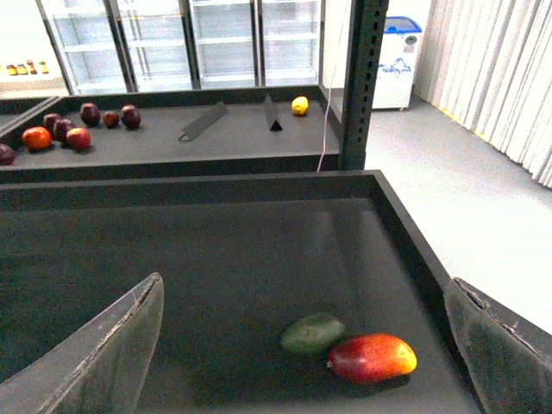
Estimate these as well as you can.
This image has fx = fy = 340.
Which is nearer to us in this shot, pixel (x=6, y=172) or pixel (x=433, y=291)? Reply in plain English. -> Pixel (x=433, y=291) is closer to the camera.
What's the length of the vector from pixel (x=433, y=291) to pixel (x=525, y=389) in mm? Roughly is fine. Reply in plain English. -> The distance is about 562 millimetres.
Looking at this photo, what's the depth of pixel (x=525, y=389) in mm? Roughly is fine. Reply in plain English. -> 72 millimetres, roughly.
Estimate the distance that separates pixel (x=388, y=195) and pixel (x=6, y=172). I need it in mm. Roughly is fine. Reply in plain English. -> That's roughly 1029 millimetres.
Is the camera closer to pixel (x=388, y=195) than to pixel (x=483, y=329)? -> No.
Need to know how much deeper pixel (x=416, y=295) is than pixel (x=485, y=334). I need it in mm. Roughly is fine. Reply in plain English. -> Close to 538 millimetres.
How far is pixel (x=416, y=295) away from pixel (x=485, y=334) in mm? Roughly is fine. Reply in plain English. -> roughly 589 millimetres
